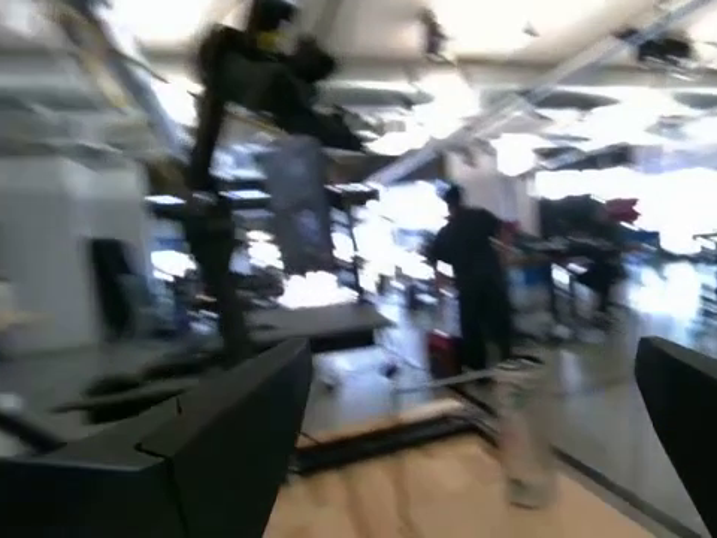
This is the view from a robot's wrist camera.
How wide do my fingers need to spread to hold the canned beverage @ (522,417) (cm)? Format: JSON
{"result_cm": 5.4}
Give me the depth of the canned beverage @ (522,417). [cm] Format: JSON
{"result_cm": 51.5}
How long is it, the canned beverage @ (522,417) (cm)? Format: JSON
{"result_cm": 16.4}
